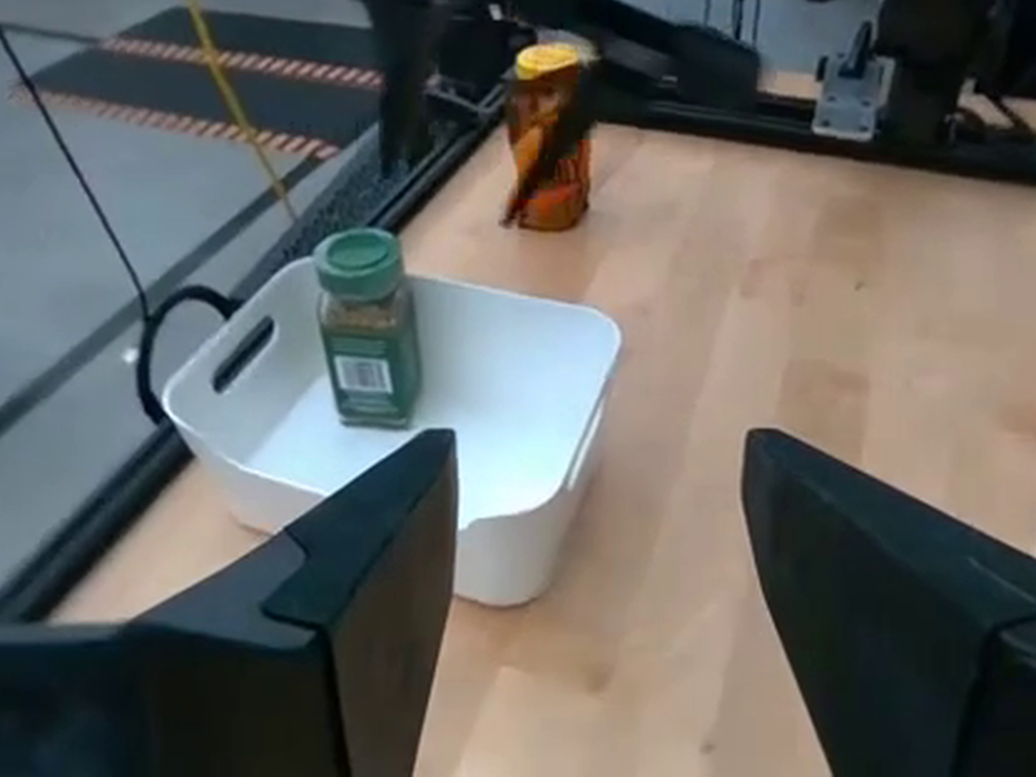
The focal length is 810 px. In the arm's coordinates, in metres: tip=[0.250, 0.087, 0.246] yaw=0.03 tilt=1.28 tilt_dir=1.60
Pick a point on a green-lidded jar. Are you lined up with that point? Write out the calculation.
Green-lidded jar: at (362, 324)
Going straight down, the gripper lands: below the picture
Offset right in the picture ≈ -0.096 m
Offset up in the picture ≈ 0.260 m
Picture right, in the arm's axes = (cos(yaw), sin(yaw)) = (cos(0.03), sin(0.03)) = (1.000, 0.030)
Picture up, in the arm's axes = (-sin(yaw), cos(yaw)) = (-0.030, 1.000)
Move = offset right * picture right + offset up * picture up = -0.096 * (1.000, 0.030) + 0.260 * (-0.030, 1.000) = (-0.104, 0.257) m
New position = tip + move = (0.250, 0.087) + (-0.104, 0.257) = (0.146, 0.344) m
Length of the move = sqrt((-0.104)^2 + 0.257^2) = 0.277 m
Lined up (within 0.02 m)? 0.277 >= 0.02, so no
